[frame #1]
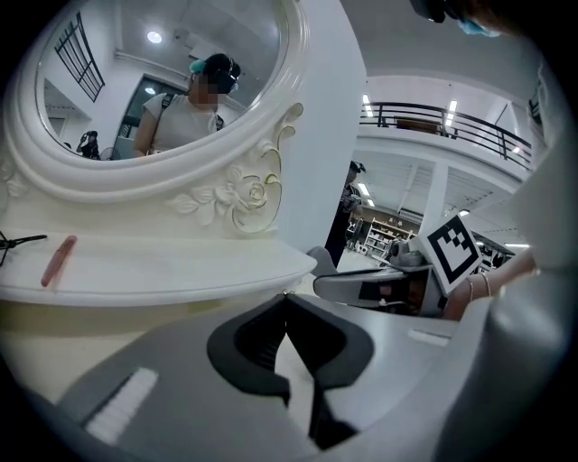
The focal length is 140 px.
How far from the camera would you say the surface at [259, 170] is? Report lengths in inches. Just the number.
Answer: 9.9
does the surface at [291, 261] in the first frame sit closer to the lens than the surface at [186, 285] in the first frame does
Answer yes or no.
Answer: no
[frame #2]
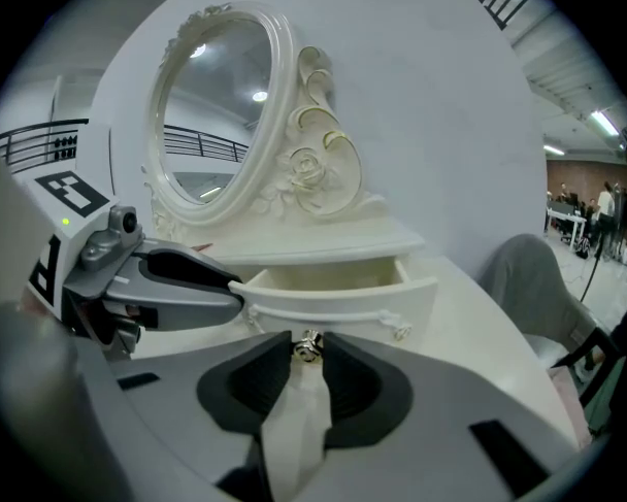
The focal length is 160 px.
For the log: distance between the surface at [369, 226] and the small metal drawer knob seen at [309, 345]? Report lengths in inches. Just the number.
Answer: 6.6
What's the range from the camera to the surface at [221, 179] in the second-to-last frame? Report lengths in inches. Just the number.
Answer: 8.0
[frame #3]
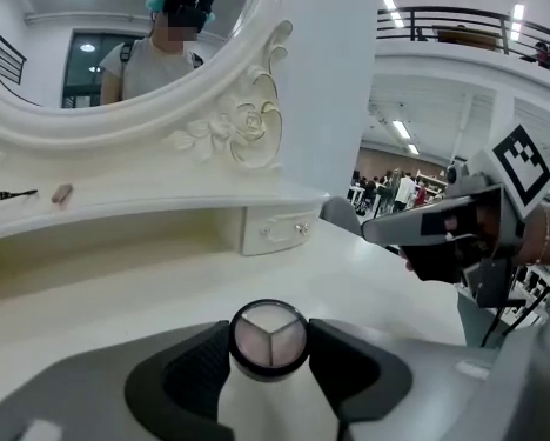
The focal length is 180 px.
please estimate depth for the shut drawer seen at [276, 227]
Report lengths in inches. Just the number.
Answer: 10.0
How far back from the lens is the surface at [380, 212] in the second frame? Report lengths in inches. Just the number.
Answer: 9.4
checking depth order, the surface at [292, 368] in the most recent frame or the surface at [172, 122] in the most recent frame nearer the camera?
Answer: surface at [292, 368] in the most recent frame
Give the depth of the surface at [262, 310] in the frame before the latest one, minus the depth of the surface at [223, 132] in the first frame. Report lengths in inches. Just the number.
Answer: -1.9
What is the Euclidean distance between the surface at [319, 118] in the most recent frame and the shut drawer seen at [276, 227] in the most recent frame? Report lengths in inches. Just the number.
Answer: 15.7
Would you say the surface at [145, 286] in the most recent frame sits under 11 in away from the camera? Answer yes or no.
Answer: yes
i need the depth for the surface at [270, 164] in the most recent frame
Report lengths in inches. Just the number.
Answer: 14.3
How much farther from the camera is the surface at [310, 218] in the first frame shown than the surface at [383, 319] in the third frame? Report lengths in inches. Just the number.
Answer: 14.4
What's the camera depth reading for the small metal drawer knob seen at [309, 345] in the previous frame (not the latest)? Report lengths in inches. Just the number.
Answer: 4.0
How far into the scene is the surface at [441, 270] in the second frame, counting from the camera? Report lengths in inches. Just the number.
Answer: 8.8
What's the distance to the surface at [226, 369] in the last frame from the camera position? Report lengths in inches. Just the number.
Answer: 2.9
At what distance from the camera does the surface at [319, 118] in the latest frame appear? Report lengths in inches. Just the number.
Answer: 18.8
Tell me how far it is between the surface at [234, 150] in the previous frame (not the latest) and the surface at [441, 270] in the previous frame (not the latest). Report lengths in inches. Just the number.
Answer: 209.6
